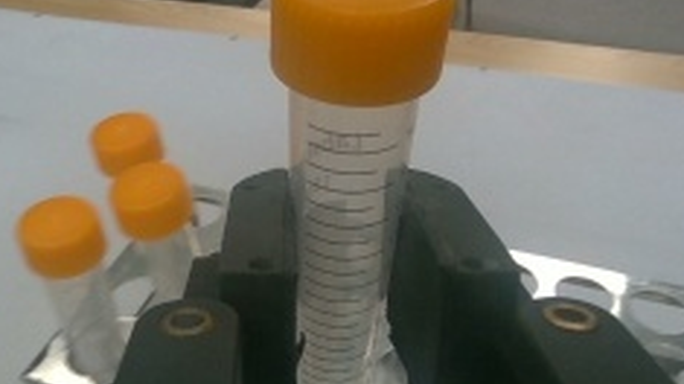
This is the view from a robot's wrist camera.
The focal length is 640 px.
Q: Against the orange cap near (62, 245), is the orange-capped tube near (330, 45) down or up in the picture?
A: up
Q: Given a maximum jaw aperture of 0.8 centimeters, is the orange cap near (62, 245) too wide to be grasped between the jaws?
A: yes
Q: In relation to the orange cap near (62, 245), is the orange-capped tube near (330, 45) right or left in the image?
A: right
Q: Toward the orange-capped tube near (330, 45): does the orange cap near (62, 245) go closer to the camera or farther from the camera?
A: closer
